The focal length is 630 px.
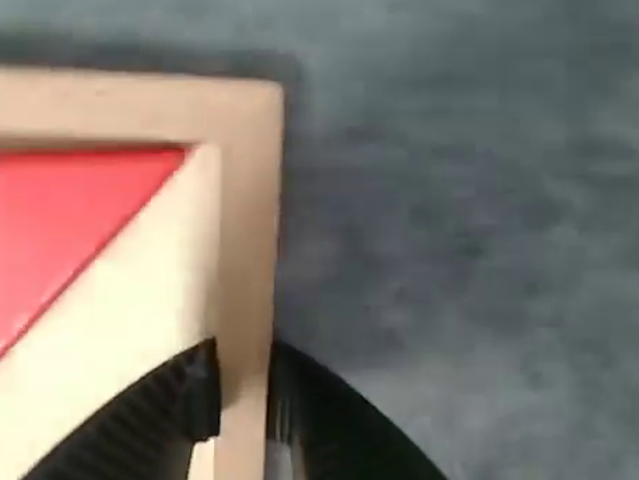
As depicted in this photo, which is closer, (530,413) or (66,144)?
(66,144)

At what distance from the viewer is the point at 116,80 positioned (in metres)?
0.10

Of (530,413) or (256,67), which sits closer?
(256,67)

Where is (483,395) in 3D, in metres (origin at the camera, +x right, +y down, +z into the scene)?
(0.031, 0.029, 0.123)

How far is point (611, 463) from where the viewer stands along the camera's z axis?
129 mm

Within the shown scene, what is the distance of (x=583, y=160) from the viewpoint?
108mm

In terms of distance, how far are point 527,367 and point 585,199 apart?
33mm

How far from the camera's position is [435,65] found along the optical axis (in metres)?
0.10

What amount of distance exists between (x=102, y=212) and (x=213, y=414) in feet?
0.13

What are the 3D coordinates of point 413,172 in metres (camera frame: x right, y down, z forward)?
(0.015, -0.011, 0.108)

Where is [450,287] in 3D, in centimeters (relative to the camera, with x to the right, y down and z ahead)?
(2.3, 0.8, 11.5)

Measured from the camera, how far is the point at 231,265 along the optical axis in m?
0.11

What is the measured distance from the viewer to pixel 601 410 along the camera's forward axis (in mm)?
125

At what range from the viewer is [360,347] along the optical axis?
0.391 feet

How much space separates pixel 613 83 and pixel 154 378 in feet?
0.29

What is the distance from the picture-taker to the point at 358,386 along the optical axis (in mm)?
122

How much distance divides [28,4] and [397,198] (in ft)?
0.22

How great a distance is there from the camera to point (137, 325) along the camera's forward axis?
0.12 metres

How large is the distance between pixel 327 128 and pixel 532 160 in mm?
34

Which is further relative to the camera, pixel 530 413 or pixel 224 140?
pixel 530 413

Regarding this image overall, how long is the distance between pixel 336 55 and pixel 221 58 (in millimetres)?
18
